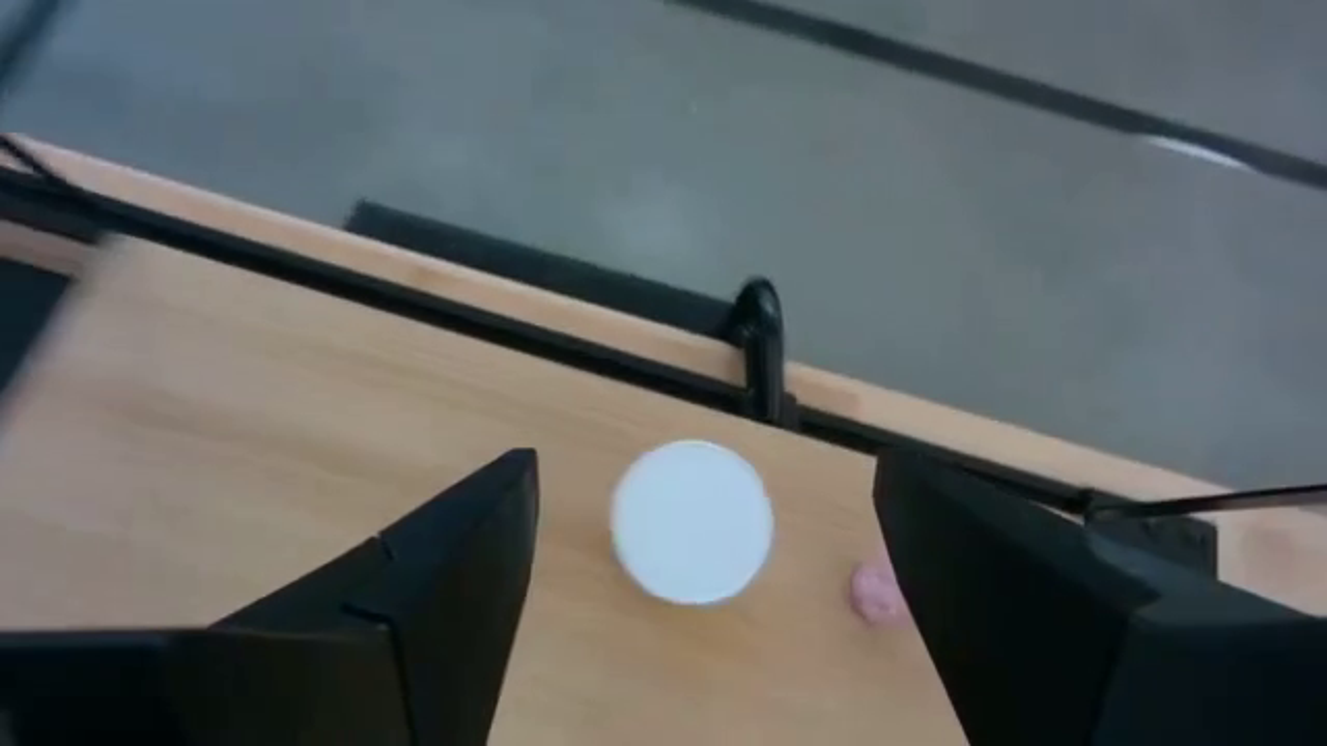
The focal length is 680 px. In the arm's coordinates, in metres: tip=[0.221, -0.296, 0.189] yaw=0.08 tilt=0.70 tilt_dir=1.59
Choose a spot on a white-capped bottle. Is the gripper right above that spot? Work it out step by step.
White-capped bottle: pixel (695, 521)
Going straight down, the gripper lands at: (683, 538)
Gap right in the image ≈ 0.003 m
Gap up in the image ≈ 0.005 m
Image right, in the arm's axes = (cos(yaw), sin(yaw)) = (cos(0.08), sin(0.08)) = (0.997, 0.080)
Image up, in the arm's axes = (-sin(yaw), cos(yaw)) = (-0.080, 0.997)
Move = gap right × image right + gap up × image up = 0.003 × (0.997, 0.080) + 0.005 × (-0.080, 0.997) = (0.003, 0.005) m
Goal = tip + move = (0.221, -0.296) + (0.003, 0.005) = (0.224, -0.291) m
Length of the move = √(0.003² + 0.005²) = 0.006 m
Lined up (within 0.02 m)? 0.006 < 0.02, so yes
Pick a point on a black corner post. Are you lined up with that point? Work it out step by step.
Black corner post: pixel (757, 330)
Going straight down, the gripper lands at: (683, 538)
Gap right in the image ≈ 0.040 m
Gap up in the image ≈ 0.097 m
Image right, in the arm's axes = (cos(yaw), sin(yaw)) = (cos(0.08), sin(0.08)) = (0.997, 0.080)
Image up, in the arm's axes = (-sin(yaw), cos(yaw)) = (-0.080, 0.997)
Move = gap right × image right + gap up × image up = 0.040 × (0.997, 0.080) + 0.097 × (-0.080, 0.997) = (0.032, 0.100) m
Goal = tip + move = (0.221, -0.296) + (0.032, 0.100) = (0.253, -0.196) m
Length of the move = √(0.032² + 0.100²) = 0.105 m
Lined up (within 0.02 m)? 0.105 ≥ 0.02, so no
